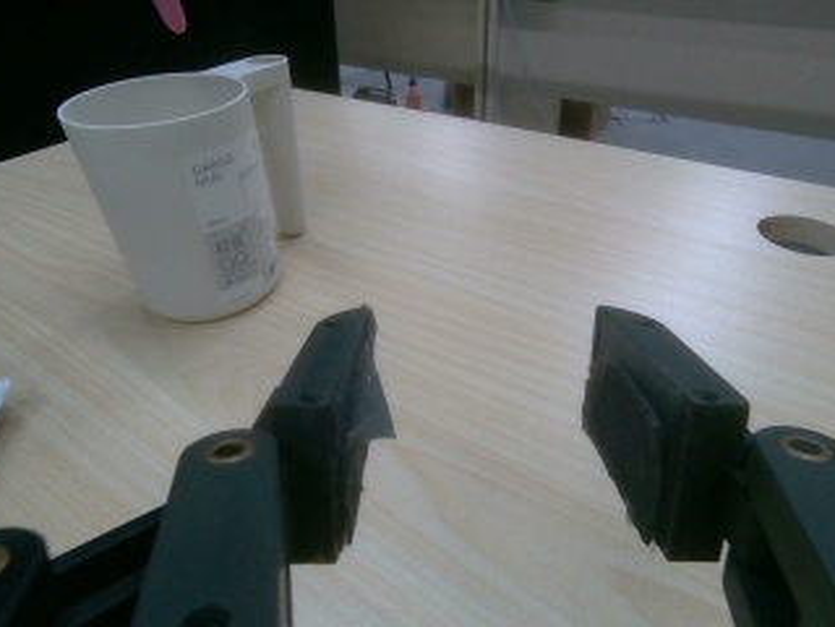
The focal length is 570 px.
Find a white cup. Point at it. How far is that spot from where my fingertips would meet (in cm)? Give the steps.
Where the fingertips would meet: at (476, 346), depth ≈ 11.2 cm
White cup: at (181, 137), depth ≈ 21.8 cm
Forward = object depth − fingertip depth = 21.8 − 11.2 = 10.6 cm
Right of the fingertips ≈ -10.5 cm
Down from the fingertips ≈ -7.4 cm
Distance = √(forward² + right² + down²) = √(10.6² + (-10.5)² + (-7.4)²) = 16.7 cm
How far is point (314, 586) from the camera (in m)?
0.167
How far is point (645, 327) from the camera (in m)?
0.091
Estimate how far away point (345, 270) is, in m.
0.307
